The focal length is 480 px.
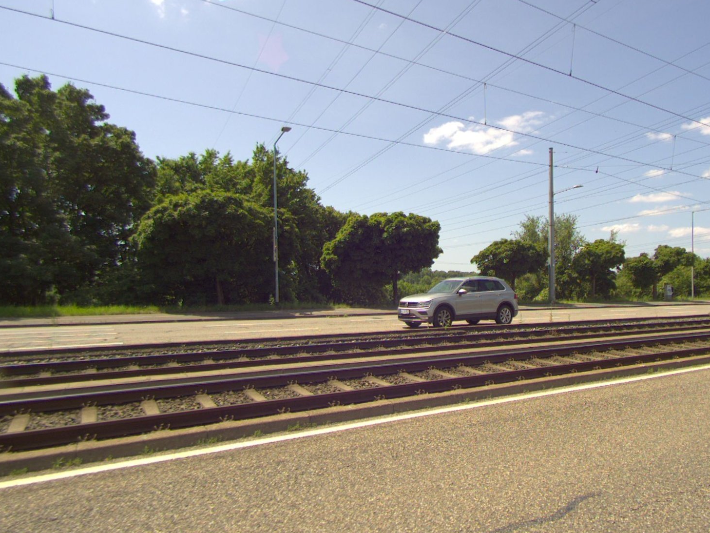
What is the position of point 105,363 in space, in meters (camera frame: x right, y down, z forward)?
(-4.54, 1.69, 9.02)

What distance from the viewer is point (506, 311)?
53.1ft

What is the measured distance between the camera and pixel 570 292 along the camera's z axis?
42.2m

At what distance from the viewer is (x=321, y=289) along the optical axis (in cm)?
4860

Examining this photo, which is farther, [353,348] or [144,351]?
[353,348]

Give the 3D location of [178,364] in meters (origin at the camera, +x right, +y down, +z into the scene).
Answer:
(-3.34, 1.78, 9.29)

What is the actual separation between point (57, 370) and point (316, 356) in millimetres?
4485

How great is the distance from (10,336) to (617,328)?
17070 millimetres

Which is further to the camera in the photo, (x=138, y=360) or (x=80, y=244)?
(x=80, y=244)

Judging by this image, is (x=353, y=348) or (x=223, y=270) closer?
(x=353, y=348)

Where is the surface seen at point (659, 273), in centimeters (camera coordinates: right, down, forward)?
(3276, 75, 4968)

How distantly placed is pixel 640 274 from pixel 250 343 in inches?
1694

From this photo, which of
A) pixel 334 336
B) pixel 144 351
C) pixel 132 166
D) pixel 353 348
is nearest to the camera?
pixel 144 351

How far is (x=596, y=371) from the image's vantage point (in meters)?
7.12

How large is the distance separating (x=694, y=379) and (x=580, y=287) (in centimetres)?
3878

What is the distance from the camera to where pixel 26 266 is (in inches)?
896

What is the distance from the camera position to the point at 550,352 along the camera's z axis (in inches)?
399

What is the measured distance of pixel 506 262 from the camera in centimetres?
3317

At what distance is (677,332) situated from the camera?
12.9 m

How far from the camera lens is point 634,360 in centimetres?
783

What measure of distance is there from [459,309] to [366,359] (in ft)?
23.6

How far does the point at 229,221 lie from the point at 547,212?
80.7ft

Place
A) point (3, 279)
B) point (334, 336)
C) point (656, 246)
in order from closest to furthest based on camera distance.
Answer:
point (334, 336)
point (3, 279)
point (656, 246)
